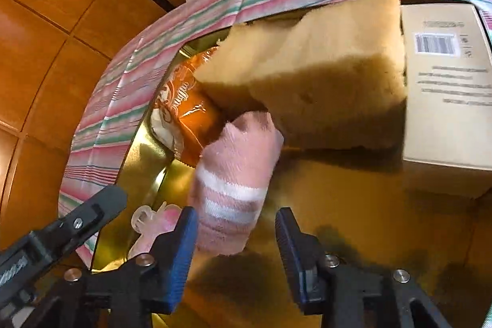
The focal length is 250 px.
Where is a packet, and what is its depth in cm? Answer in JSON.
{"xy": [187, 111], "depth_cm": 18.5}
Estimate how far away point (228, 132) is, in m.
0.143
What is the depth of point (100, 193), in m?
0.135
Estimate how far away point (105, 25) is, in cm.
76.1
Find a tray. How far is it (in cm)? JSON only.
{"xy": [356, 226], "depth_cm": 13.0}
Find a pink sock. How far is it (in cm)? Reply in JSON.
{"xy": [236, 182], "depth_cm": 13.8}
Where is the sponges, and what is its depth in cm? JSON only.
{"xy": [323, 79], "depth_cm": 10.2}
